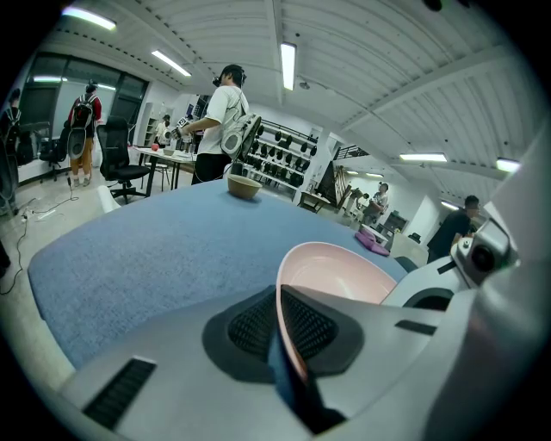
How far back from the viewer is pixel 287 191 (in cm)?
370.8

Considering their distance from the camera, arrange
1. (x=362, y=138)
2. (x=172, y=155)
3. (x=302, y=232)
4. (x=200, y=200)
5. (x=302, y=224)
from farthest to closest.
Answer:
(x=362, y=138) → (x=172, y=155) → (x=302, y=224) → (x=302, y=232) → (x=200, y=200)

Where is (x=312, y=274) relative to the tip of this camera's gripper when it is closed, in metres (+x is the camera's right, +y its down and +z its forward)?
(0.045, 0.021, 0.058)

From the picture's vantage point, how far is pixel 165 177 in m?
2.257

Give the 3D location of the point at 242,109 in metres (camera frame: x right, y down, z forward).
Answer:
(-0.254, -0.883, 0.830)

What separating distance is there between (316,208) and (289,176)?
1.092 metres

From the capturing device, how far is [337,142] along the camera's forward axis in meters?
4.539

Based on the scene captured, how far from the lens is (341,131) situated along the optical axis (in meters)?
2.858

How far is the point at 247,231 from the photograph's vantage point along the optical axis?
9.17 inches

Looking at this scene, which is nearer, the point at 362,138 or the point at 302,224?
the point at 302,224

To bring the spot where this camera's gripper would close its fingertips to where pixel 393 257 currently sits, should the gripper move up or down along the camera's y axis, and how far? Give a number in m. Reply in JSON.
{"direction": "down", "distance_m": 0.108}

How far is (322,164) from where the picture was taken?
4414mm

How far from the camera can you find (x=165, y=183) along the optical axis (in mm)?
2060

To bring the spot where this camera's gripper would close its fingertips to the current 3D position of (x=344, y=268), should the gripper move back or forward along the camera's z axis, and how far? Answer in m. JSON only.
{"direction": "forward", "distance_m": 0.089}

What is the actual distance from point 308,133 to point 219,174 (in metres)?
3.951

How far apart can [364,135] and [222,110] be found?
3.682 m

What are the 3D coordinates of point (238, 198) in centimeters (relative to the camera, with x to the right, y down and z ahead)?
(-10.4, -6.5, 37.0)

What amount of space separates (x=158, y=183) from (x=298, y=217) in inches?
110.53

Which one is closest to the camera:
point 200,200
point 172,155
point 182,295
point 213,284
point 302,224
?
point 182,295

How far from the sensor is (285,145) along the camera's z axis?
294.9 cm

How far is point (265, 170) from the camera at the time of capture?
3279mm

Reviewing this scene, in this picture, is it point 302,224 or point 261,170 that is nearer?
point 302,224

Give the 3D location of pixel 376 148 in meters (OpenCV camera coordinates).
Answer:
(2.910, -2.050, 2.832)

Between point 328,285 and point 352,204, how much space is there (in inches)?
186.29

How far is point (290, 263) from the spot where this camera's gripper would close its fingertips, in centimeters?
4.2

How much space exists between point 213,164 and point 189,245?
3.147 feet
